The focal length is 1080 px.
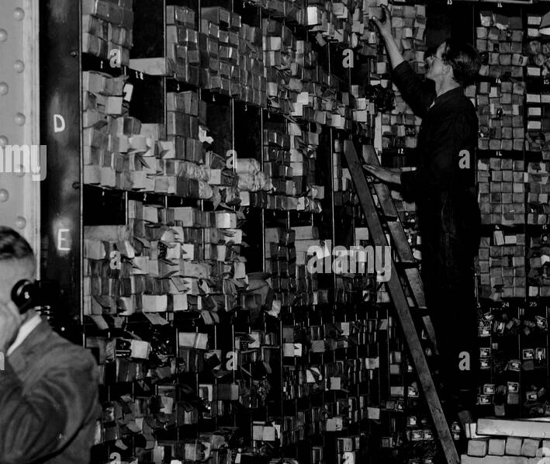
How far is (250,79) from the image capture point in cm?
626

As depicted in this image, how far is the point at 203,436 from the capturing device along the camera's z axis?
5.55 meters

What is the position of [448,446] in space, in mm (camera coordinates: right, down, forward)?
(1083, 1339, 6650)

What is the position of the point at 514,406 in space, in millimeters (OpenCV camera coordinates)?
(2065, 1500, 9166)

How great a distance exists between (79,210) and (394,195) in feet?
14.6

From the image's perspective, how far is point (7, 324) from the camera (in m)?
3.19

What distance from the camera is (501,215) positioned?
913cm

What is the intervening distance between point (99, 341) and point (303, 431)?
2414 millimetres

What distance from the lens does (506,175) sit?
9.20 metres

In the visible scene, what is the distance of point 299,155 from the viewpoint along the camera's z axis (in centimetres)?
688

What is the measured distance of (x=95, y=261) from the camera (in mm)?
4709

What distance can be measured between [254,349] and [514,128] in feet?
13.1

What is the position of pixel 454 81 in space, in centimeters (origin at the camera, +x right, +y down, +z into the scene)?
(122, -103, 738)

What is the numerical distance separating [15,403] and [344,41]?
17.1 ft

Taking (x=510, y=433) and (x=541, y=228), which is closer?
(x=510, y=433)

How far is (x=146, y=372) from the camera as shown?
16.6ft

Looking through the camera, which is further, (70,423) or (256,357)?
(256,357)

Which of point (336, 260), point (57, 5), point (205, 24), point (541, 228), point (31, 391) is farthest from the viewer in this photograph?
point (541, 228)

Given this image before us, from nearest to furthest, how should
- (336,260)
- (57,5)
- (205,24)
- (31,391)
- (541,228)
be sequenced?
(31,391) → (57,5) → (205,24) → (336,260) → (541,228)

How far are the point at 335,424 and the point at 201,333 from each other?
6.32 feet

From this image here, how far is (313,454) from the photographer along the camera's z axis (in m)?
6.91

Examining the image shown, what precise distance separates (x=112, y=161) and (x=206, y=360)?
4.53 feet

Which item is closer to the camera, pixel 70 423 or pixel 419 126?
pixel 70 423
